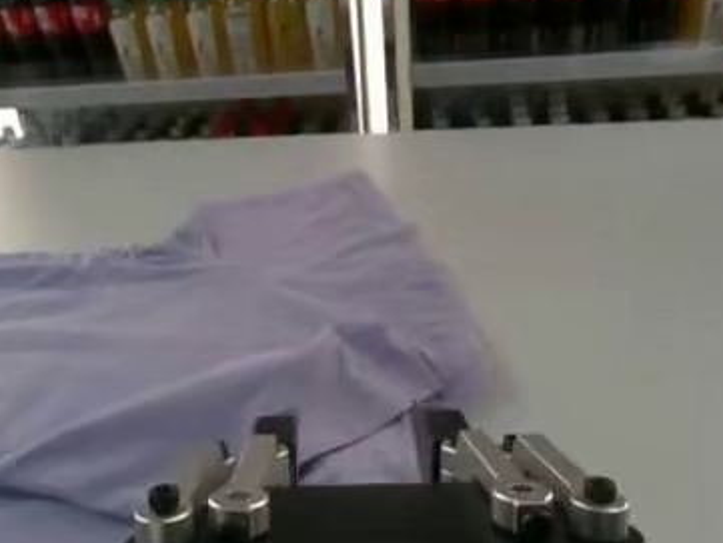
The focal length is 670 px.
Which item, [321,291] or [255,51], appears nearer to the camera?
[321,291]

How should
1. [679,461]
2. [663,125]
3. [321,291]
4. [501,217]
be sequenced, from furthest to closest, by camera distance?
[663,125] > [501,217] > [321,291] > [679,461]

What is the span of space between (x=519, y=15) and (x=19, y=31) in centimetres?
89.0

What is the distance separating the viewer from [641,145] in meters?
0.597

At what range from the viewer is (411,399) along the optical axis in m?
0.340

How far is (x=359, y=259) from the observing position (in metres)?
0.466

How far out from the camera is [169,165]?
65.3 centimetres

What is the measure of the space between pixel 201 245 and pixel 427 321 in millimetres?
195

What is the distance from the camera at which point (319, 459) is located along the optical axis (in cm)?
31.3

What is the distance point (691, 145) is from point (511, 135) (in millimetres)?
156

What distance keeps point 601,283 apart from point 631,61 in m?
0.774

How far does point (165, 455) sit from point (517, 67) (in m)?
0.953

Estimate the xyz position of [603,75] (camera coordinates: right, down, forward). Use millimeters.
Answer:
(392, -317, 1090)

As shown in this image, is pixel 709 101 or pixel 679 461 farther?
pixel 709 101

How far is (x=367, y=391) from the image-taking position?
34.3cm

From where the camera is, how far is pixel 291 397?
342mm

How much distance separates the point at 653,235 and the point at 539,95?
904 millimetres

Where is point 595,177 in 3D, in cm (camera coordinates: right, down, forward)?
(19.2, -7.7, 55.1)

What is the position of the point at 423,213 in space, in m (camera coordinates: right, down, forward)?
(0.048, -0.045, 0.519)

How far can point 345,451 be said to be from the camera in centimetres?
31.8

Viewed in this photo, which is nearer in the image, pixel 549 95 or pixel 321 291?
pixel 321 291

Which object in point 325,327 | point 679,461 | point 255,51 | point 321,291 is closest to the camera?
point 679,461

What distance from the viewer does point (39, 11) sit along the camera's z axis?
3.848 feet
